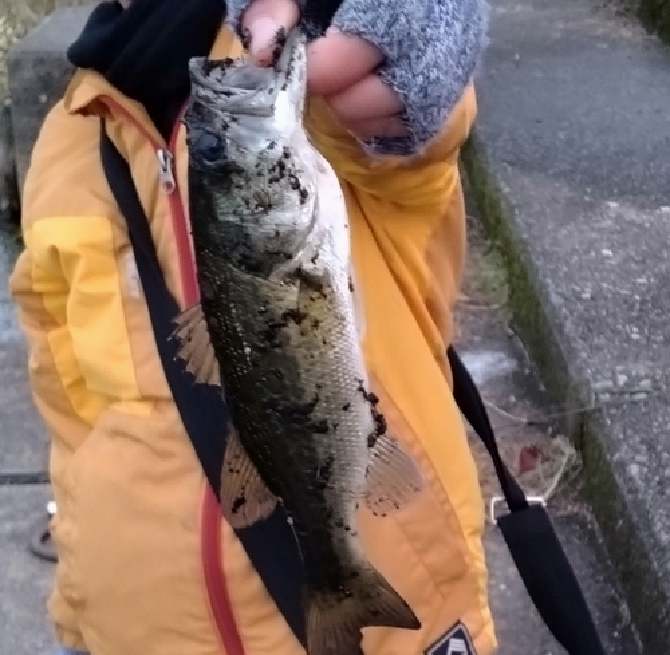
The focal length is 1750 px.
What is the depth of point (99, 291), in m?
1.143
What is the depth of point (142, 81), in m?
1.108
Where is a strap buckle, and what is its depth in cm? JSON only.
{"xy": [503, 500], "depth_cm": 163.5}
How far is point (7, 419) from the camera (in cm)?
187.6
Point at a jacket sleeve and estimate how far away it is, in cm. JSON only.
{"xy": [71, 284], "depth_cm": 115.7}
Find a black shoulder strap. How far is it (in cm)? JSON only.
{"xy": [205, 405], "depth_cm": 110.1}
